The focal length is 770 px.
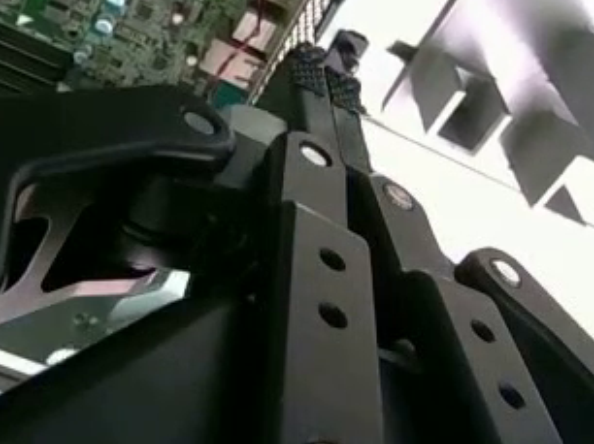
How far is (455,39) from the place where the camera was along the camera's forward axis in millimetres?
375

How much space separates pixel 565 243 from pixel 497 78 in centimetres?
12.3

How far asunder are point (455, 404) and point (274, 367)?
2.3 cm

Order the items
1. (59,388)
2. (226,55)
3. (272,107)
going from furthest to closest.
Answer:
(226,55) > (272,107) > (59,388)

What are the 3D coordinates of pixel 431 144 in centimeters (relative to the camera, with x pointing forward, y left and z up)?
(41.5, -7.1, 4.2)

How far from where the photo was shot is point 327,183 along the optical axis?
4.50 inches

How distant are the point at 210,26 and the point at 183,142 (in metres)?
0.259

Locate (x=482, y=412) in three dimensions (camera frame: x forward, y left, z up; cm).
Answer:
(8.2, -1.9, -1.9)

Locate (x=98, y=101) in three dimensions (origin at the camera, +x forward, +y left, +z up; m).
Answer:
(0.104, 0.027, 0.017)

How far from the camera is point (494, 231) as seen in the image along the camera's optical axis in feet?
1.487

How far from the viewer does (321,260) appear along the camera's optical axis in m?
0.092

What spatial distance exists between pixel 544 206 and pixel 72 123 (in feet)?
1.085

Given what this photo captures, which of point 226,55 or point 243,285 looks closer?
point 243,285

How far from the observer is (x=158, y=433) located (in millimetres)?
69

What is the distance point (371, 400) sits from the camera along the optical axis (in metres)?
0.076

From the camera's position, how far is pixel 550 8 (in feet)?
1.202

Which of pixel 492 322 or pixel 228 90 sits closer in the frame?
pixel 492 322

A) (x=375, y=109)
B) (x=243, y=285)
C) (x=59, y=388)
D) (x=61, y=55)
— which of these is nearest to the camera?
(x=59, y=388)

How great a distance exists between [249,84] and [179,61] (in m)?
0.047

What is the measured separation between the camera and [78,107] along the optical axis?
0.101 metres

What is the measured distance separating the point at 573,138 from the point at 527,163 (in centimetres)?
3.0

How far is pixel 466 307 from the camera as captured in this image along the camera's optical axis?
100mm

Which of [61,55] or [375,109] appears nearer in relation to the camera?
[61,55]
